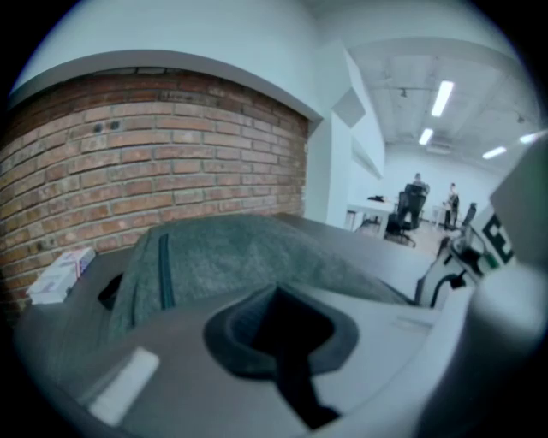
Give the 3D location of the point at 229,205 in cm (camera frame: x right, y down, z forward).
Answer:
(-20.4, -5.9, 57.4)

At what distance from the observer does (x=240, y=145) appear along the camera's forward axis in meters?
0.537

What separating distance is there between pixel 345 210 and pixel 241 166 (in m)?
0.970

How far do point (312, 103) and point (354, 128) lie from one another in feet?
2.359

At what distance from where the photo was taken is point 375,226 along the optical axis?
271.0 centimetres

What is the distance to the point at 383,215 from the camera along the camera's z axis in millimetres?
1078

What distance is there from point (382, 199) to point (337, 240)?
2.881 m

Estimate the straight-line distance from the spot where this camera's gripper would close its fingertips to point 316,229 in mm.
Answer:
484

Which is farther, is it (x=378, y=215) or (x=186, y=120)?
(x=378, y=215)

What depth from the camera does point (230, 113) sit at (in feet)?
1.514

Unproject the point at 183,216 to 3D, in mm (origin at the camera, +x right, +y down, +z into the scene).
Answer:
(-357, -10, 447)

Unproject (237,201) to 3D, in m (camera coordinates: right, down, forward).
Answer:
(-0.174, -0.082, 0.596)

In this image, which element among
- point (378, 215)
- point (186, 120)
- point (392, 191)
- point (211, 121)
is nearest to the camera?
point (186, 120)

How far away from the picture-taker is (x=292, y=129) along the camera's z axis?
719 mm

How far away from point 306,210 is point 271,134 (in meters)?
0.585

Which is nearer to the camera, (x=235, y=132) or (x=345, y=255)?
(x=345, y=255)

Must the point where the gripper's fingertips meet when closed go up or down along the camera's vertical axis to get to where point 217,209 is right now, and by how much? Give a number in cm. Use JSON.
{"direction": "up", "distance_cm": 9.5}

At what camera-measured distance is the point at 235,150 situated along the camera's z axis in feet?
1.730

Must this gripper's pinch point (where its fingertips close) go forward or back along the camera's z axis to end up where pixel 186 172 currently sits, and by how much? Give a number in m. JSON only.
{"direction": "forward", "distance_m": 0.309}

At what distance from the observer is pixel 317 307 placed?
0.060m

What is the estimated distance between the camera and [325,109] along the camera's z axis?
679mm

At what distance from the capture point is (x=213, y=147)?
1.521ft

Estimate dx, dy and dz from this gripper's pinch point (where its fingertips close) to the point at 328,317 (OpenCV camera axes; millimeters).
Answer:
(18, -6, -60)

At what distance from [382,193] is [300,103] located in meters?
4.607

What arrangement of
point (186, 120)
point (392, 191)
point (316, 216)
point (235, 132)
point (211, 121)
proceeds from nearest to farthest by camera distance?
point (186, 120)
point (211, 121)
point (235, 132)
point (316, 216)
point (392, 191)

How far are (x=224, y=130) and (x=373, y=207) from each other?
149.0 cm

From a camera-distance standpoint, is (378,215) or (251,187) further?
(378,215)
